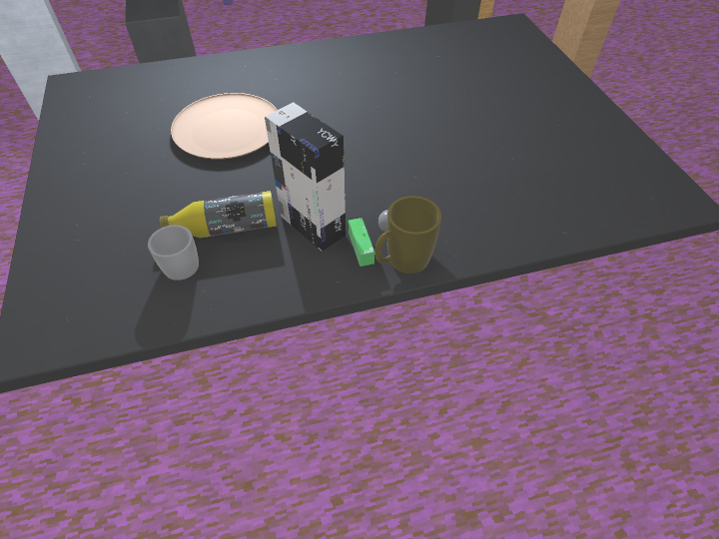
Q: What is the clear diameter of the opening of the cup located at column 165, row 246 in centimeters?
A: 6 cm
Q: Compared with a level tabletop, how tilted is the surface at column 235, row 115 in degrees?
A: 0 deg
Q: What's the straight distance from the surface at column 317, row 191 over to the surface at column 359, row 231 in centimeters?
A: 12 cm
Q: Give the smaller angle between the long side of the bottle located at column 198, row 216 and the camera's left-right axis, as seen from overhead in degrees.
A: 13 deg
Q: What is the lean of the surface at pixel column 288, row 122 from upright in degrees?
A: 90 deg
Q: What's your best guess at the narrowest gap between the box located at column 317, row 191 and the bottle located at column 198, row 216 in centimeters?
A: 1 cm
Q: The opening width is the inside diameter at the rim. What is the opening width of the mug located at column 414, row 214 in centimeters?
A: 7 cm
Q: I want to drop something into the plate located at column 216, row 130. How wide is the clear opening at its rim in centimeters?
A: 22 cm
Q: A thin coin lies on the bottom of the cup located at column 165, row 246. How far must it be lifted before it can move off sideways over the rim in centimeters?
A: 6 cm
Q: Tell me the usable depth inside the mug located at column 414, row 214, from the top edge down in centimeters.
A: 10 cm
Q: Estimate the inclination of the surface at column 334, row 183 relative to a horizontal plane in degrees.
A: 90 deg
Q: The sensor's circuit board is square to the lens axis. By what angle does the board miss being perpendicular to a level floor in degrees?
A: 52 deg
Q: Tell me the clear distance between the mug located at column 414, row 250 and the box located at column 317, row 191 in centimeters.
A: 8 cm
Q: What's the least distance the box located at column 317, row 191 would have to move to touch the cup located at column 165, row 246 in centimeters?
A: 16 cm
